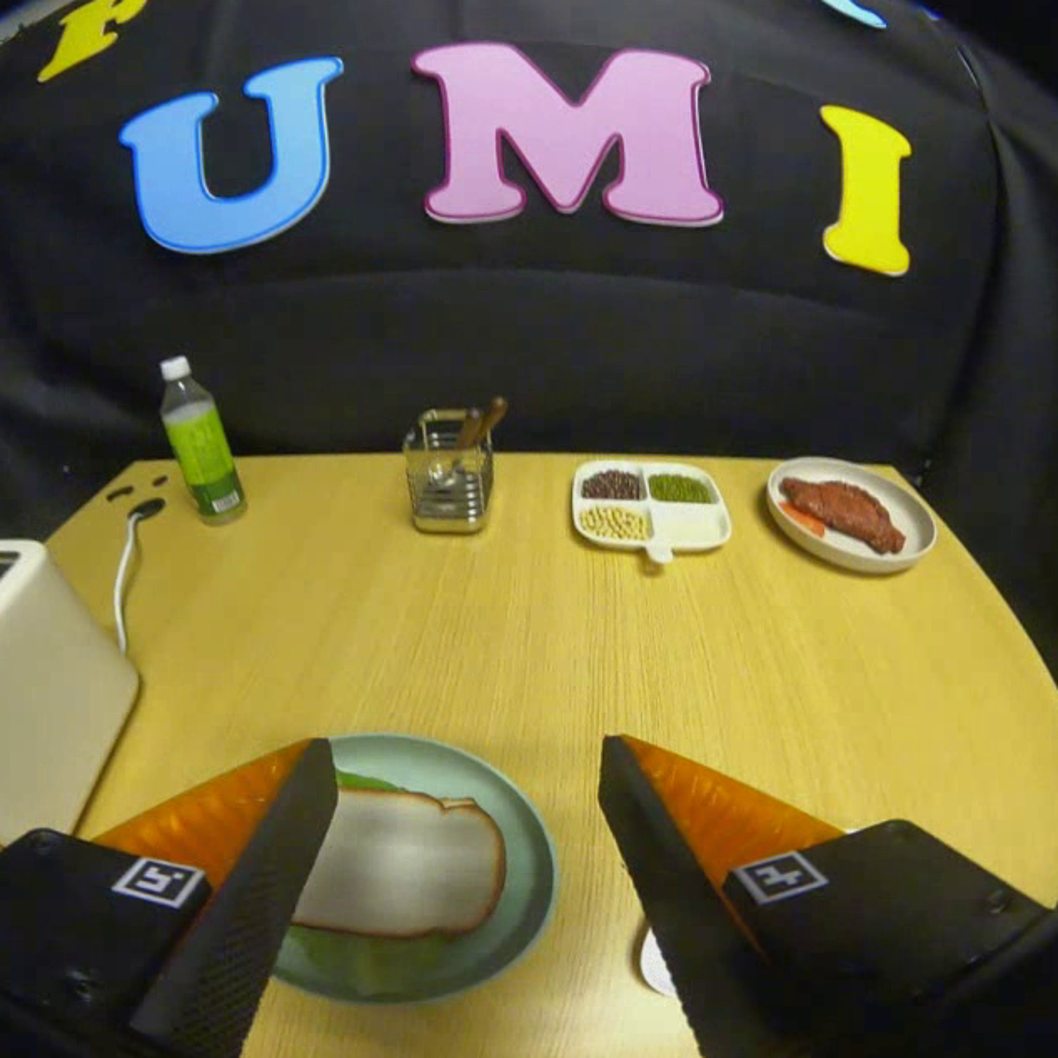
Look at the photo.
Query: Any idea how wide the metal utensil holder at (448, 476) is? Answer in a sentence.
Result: The breadth of the metal utensil holder at (448, 476) is about 8.2 cm.
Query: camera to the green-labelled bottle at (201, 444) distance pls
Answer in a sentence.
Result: The green-labelled bottle at (201, 444) appears at a camera distance of 53.6 cm.
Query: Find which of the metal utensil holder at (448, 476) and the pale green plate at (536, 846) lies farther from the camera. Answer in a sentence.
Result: Between the metal utensil holder at (448, 476) and the pale green plate at (536, 846), the greater distance from the camera belongs to the metal utensil holder.
